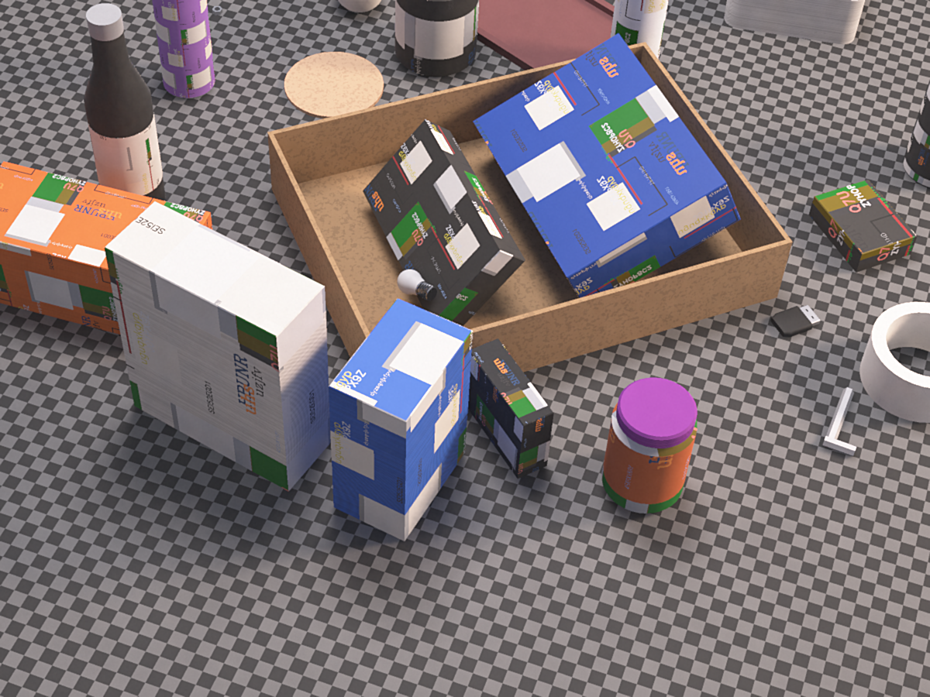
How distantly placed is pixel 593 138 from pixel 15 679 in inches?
27.68

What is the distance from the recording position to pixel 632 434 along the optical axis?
4.193ft

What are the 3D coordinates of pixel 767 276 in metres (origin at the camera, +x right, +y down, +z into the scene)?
(0.278, -0.067, 1.483)

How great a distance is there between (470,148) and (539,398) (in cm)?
38.9

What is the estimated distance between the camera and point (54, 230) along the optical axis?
141.6 centimetres

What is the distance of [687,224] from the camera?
1.453 meters

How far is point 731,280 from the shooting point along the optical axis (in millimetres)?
1465

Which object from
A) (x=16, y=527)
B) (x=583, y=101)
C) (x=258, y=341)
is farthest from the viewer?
(x=583, y=101)

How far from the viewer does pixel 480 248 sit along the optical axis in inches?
55.98

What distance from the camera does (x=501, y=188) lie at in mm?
1592

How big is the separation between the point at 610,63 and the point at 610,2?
274 mm

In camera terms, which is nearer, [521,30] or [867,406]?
[867,406]

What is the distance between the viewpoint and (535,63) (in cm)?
170.5

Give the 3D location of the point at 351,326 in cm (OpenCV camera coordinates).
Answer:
(-9.9, -1.9, 140.8)

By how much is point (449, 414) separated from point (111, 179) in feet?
1.410

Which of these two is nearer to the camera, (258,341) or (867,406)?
(258,341)

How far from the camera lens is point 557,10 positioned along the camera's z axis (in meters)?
1.777
